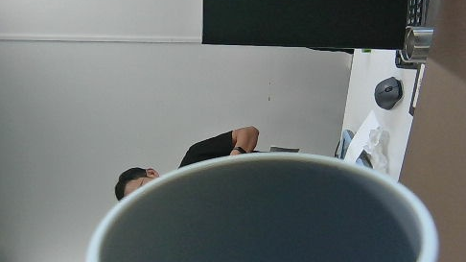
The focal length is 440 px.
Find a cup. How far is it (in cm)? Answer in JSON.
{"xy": [264, 252], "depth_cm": 14.2}
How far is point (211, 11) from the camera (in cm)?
66.8
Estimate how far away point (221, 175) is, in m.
0.136
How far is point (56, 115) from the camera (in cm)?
279.6
